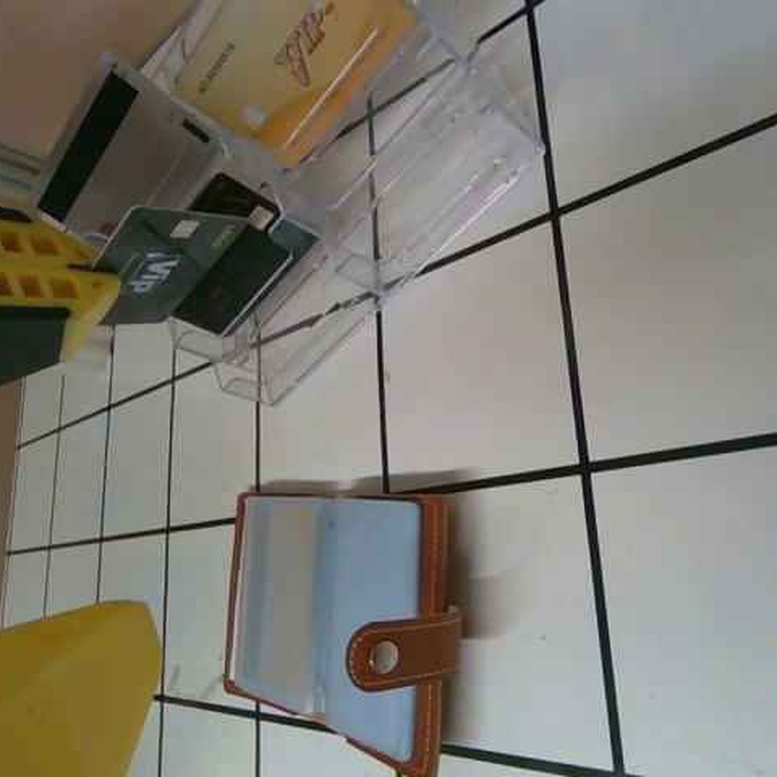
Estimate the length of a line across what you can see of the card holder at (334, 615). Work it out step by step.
Real size ≈ 9.7 cm
Edge pixels: (338, 732), (352, 497)
Size in the image = √((352 - 338)² + (732 - 497)²) = 235 px
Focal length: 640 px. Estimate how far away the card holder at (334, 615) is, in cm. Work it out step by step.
Depth = focal length · real size / size in the image = 640 · 9.7 / 235 = 26.4 cm
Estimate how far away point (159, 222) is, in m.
0.254
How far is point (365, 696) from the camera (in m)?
0.260
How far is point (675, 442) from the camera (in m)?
0.207
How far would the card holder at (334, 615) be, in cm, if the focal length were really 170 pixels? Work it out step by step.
Depth = focal length · real size / size in the image = 170 · 9.7 / 235 = 7.0 cm
